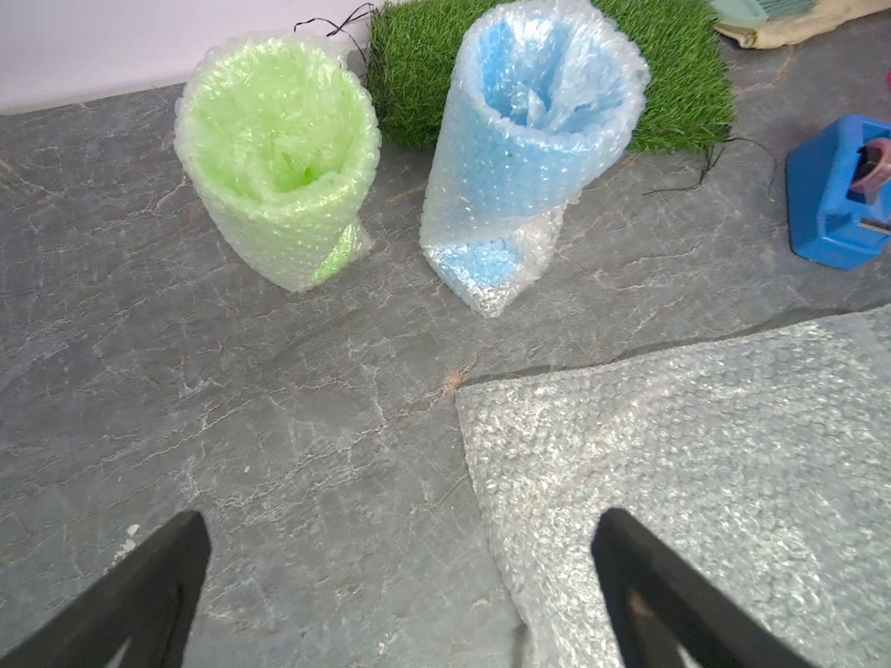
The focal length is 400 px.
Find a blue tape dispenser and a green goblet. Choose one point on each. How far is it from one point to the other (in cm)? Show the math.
Blue tape dispenser: at (826, 206), depth: about 33.3 cm
Green goblet: at (278, 163), depth: about 21.8 cm
Difference across the image: about 42.8 cm
Depth difference = 33.3 - 21.8 = 11.5 cm
Total distance = sqrt(difference across the image^2 + depth difference^2) = sqrt(42.8^2 + 11.5^2) = 44.3 cm
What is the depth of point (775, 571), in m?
0.271
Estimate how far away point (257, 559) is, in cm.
27.8
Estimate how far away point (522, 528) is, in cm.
28.2
